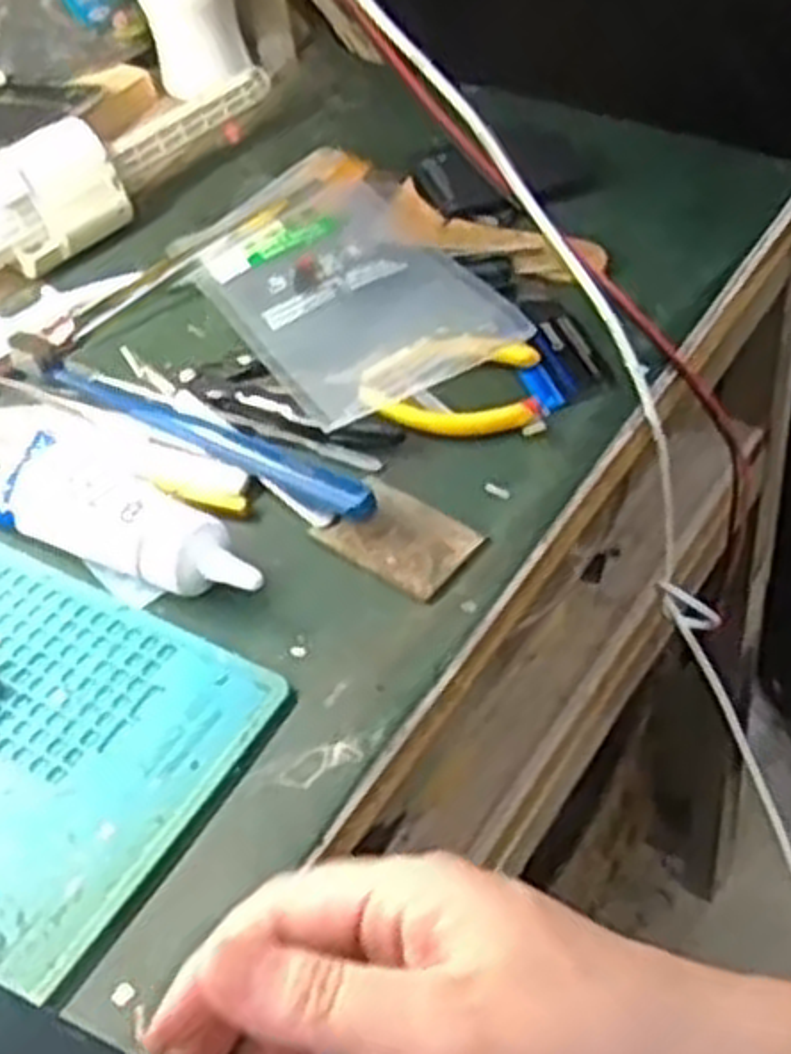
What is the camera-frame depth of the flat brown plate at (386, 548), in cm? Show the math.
Edge pixels: (312, 527), (434, 597)
Actual size across the view ~ 5.3 cm
Size in pixels = sqrt((434 - 312)**2 + (597 - 527)**2) = 141 px
Focal length ~ 1260 px
Distance from the camera = focal length * actual size / size in pixels = 1260 * 5.3 / 141 = 47.4 cm
